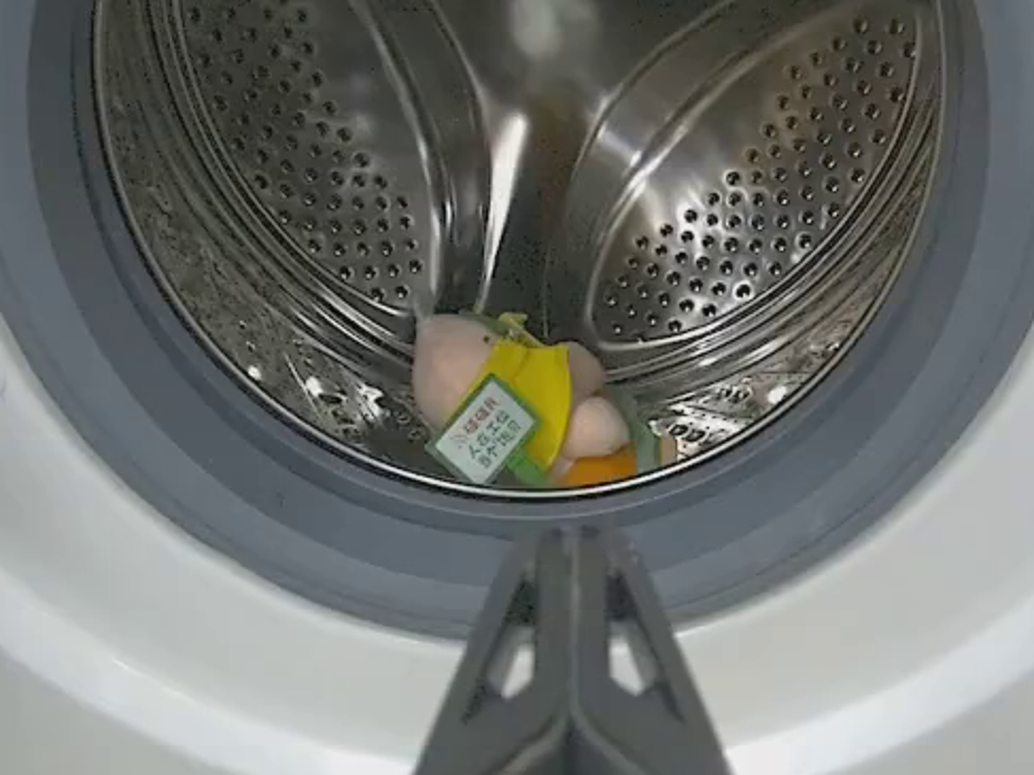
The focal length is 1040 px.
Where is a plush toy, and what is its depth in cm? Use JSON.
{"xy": [523, 410], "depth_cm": 51.3}
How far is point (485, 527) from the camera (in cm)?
45.4
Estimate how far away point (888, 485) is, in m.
0.36
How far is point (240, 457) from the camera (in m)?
0.40
